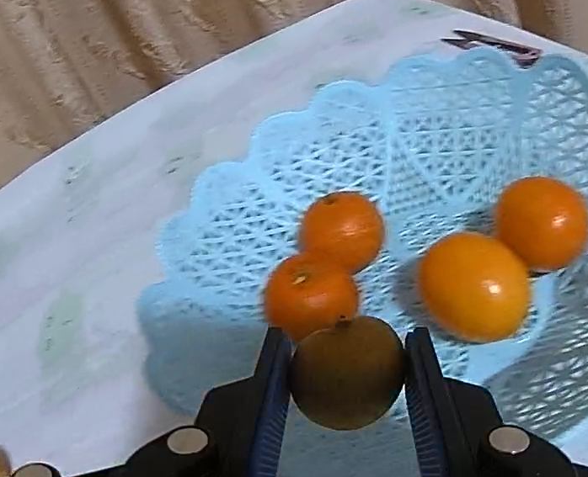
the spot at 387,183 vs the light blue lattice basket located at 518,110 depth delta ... 3.9cm
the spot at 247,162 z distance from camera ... 26.0cm
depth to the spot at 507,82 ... 22.6cm
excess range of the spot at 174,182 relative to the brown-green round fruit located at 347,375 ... 27.1cm
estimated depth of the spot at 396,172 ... 26.3cm
